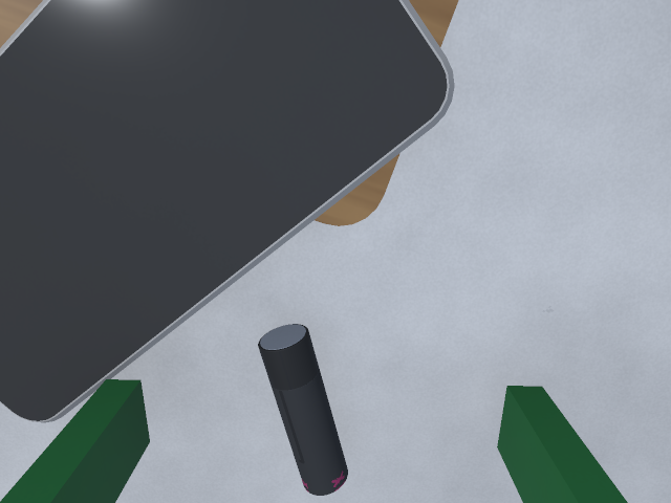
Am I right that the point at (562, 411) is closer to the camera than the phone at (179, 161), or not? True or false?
false
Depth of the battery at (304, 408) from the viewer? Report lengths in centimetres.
11.7
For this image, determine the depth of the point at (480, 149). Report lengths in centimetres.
10.8
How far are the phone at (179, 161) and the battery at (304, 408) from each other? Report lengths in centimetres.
7.1
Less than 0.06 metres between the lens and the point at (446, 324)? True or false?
false
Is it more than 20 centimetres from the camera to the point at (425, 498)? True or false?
false
